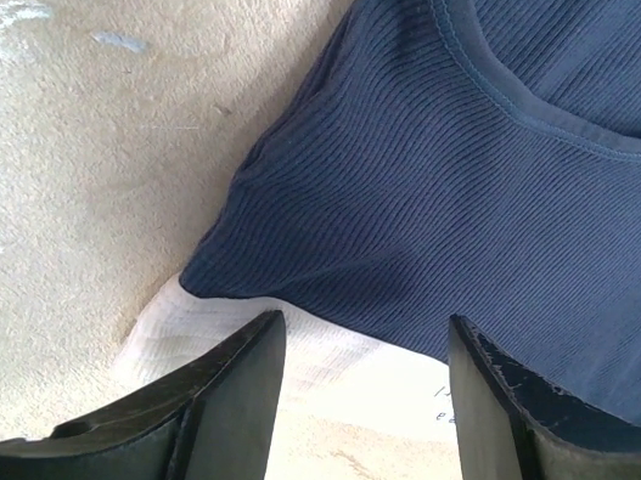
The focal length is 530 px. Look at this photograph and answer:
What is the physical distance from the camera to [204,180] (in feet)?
0.42

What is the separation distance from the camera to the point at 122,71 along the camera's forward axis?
110mm

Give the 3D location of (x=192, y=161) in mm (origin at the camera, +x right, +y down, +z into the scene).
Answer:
(-29, -18, 124)

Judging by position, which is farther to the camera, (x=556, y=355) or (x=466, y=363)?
(x=556, y=355)

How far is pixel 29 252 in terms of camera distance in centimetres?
12.8

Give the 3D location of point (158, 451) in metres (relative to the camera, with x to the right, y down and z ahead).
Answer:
(-0.020, 0.027, 0.070)

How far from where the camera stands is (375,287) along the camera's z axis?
0.16 m

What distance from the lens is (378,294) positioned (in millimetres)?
161

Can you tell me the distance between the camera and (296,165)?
0.13m

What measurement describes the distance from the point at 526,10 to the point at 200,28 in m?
0.08

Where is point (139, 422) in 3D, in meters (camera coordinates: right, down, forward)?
(-0.025, 0.026, 0.078)

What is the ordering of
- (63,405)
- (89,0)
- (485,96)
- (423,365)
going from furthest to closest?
1. (423,365)
2. (63,405)
3. (485,96)
4. (89,0)

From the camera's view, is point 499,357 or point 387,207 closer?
point 499,357

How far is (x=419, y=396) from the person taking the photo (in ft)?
0.66

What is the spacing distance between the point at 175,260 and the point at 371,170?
0.06m

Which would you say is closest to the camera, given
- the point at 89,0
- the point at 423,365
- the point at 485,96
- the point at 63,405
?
the point at 89,0

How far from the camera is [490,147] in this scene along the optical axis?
5.55 inches

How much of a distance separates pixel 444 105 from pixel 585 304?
0.11m

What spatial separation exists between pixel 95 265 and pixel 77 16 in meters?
0.06

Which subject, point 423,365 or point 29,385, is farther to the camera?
point 423,365

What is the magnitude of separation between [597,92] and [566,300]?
83 millimetres

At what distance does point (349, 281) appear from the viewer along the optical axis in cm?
15.4

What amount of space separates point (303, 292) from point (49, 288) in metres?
0.06
